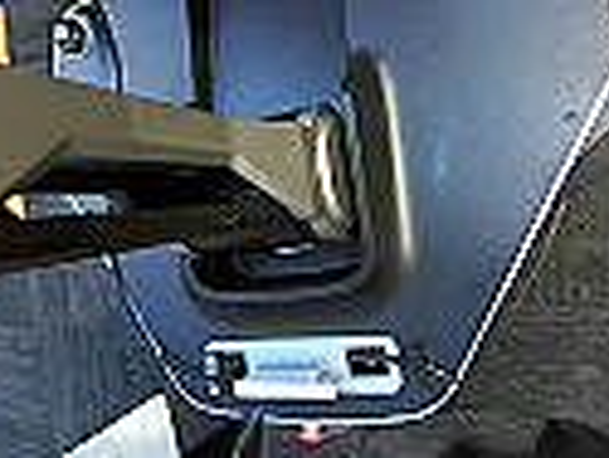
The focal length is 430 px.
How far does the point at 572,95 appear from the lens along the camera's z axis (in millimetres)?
342

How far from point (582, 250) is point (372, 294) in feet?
1.222

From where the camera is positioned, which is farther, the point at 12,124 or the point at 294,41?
the point at 294,41

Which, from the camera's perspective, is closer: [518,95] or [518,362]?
[518,95]

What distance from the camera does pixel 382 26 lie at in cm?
41.3

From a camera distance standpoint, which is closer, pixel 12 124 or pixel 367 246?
pixel 12 124

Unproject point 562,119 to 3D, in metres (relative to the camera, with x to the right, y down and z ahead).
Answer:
(0.218, -0.092, 0.345)

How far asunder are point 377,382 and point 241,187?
0.240 meters

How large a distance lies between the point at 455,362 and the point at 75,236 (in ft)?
1.090

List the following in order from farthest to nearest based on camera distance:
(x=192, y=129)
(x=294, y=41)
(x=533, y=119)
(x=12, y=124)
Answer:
(x=294, y=41) → (x=533, y=119) → (x=192, y=129) → (x=12, y=124)

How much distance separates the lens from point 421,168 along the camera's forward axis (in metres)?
0.395

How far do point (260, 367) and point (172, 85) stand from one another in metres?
0.347

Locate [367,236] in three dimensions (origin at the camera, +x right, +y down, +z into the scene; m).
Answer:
(0.060, 0.007, 0.396)

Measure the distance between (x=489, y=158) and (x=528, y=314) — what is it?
1.178 feet

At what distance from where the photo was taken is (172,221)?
0.242 m

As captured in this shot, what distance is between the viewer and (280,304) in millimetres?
454

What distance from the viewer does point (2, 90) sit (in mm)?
159

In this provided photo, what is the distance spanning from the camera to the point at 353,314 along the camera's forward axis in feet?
1.387

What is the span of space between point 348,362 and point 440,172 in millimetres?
208

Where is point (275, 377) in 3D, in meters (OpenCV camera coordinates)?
(-0.029, 0.153, 0.439)

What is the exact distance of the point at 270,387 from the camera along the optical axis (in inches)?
17.10

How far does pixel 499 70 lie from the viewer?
0.367 m

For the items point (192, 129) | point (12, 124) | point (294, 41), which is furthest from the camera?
point (294, 41)
